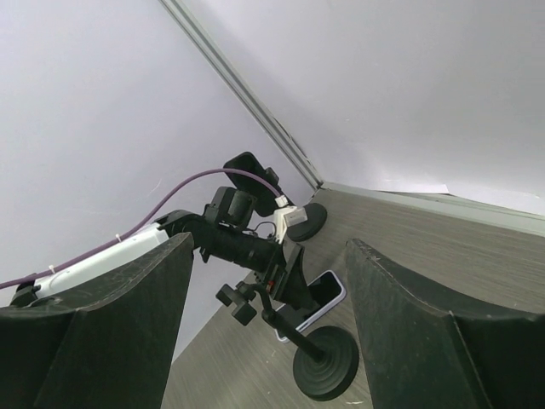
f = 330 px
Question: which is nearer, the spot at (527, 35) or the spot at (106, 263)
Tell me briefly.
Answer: The closer one is the spot at (527, 35).

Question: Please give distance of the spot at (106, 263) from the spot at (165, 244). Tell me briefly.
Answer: Just about 374 mm.

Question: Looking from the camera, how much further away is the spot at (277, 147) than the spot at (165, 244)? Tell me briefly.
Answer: I'd say 758 mm.

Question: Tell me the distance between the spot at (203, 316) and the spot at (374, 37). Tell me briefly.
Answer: Best guess: 742 mm.

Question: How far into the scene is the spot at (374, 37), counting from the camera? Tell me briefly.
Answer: 446 mm.

